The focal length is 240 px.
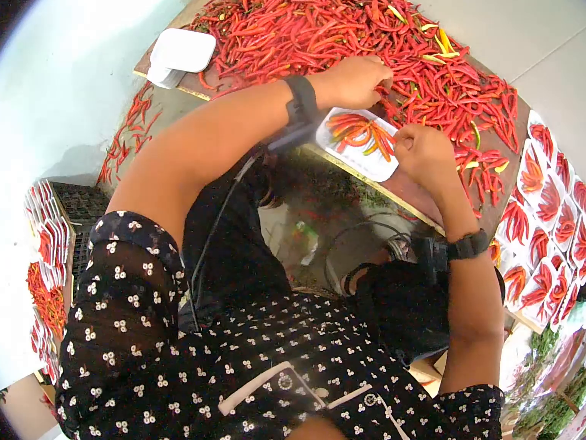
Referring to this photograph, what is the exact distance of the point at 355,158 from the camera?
1.163 ft

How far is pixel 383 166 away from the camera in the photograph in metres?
0.346

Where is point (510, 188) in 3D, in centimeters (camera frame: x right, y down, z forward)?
(40.9, -6.8, 30.1)

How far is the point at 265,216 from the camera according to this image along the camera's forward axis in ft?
2.202

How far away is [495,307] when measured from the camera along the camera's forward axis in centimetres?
18.5

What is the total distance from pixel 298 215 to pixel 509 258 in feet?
1.808

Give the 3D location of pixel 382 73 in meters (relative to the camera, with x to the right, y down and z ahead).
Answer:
(0.115, -0.201, 0.256)

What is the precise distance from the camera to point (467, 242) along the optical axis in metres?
0.217

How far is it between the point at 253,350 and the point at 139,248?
121 mm

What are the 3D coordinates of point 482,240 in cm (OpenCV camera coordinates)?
(22.4, 2.2, 21.1)

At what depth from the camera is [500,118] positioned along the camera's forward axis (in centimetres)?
28.7

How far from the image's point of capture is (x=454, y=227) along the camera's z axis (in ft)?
0.729

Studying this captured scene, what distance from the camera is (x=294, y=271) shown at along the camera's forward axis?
0.666 metres

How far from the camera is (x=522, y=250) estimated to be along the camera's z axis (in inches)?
12.45
